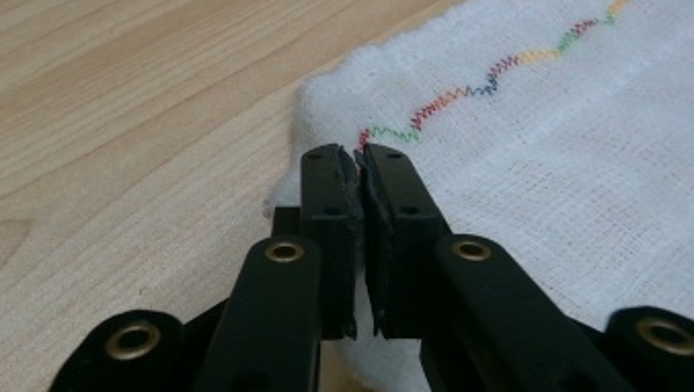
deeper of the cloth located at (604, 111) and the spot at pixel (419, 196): The cloth located at (604, 111)
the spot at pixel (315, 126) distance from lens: 11.5 cm
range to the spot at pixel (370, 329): 9.2 cm
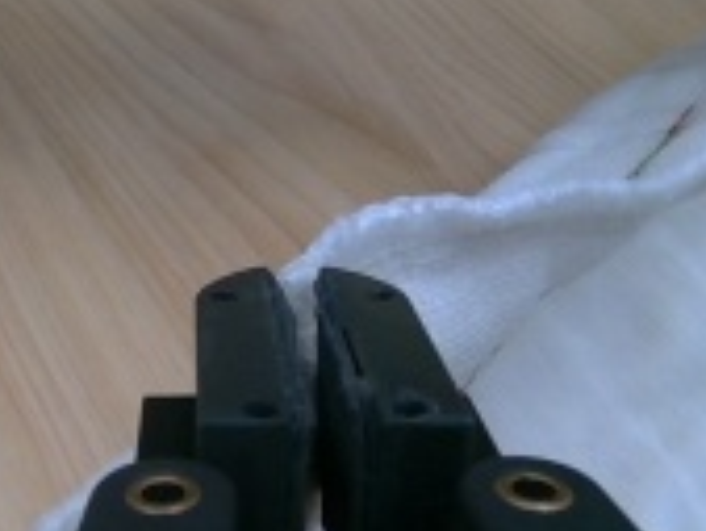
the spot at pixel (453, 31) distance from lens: 29.5 cm
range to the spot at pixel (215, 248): 22.7 cm
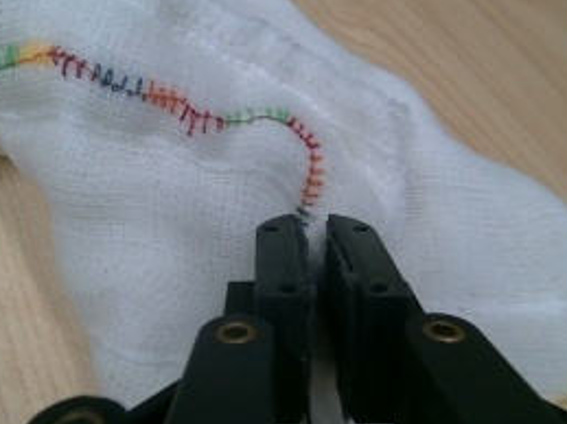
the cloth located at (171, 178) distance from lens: 10.1 cm
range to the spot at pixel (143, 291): 9.3 cm
